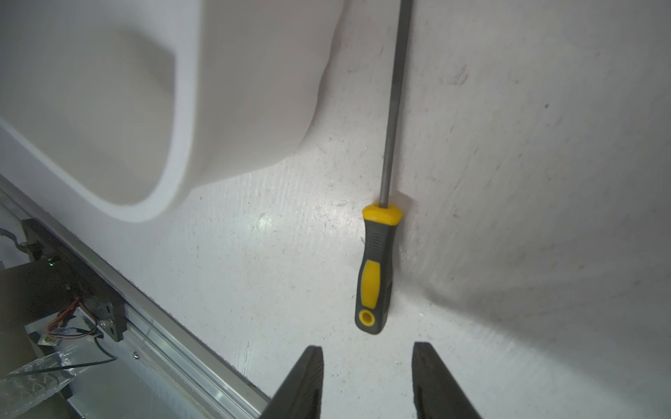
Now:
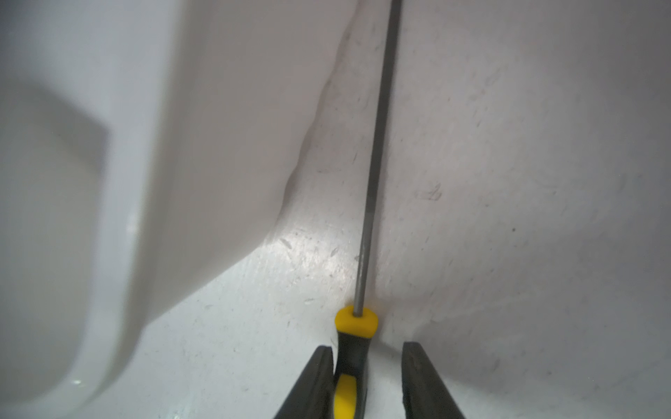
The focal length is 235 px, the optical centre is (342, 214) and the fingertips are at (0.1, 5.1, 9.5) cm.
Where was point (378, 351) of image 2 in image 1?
[403, 248]
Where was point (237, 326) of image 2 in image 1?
[284, 230]
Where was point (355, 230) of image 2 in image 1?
[382, 127]
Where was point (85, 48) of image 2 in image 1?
out of view
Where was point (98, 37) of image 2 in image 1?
out of view
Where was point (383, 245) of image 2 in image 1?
[408, 141]
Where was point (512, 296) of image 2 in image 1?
[542, 183]
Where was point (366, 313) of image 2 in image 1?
[391, 207]
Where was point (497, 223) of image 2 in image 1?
[527, 101]
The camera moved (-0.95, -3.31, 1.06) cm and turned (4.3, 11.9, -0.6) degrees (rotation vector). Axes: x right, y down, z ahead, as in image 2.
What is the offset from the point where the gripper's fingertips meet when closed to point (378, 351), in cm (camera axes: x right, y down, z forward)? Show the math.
In image 1: (403, 248)
Lens distortion: small
Without the rotation = (403, 248) rotated by (-4.3, -11.9, 0.6) degrees = (353, 265)
Shift in y = 265 − 351 = -86 px
Pixels from centre = 265 − 214 = 51 px
Depth = (focal length × move down − pixels from centre × move ahead) / shift = (235 × (-3.31) − 51 × 1.06) / (-86) = (-777.85 − 54.06) / (-86) = -831.91 / (-86) = 9.7 cm
Right of the camera ≈ 1.5 cm
Down from the camera ≈ 5.3 cm
Offset = (right, down, depth) − fingertips = (1.5, 5.3, 9.7) − (0.1, 5.1, 9.5) = (1.4, 0.2, 0.2) cm
Between the fingers? yes
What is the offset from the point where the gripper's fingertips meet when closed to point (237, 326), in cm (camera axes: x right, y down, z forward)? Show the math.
In image 1: (284, 230)
Lens distortion: small
Without the rotation = (284, 230) rotated by (-4.3, -11.9, 0.6) degrees = (228, 249)
Shift in y = 249 − 326 = -77 px
Pixels from centre = 249 − 214 = 35 px
Depth = (focal length × move down − pixels from centre × move ahead) / shift = (235 × (-3.31) − 35 × 1.06) / (-77) = (-777.85 − 37.1) / (-77) = -814.95 / (-77) = 10.6 cm
Right of the camera ≈ -4.7 cm
Down from the camera ≈ 4.7 cm
Offset = (right, down, depth) − fingertips = (-4.7, 4.7, 10.6) − (0.1, 5.1, 9.5) = (-4.8, -0.4, 1.1) cm
Between the fingers? maybe
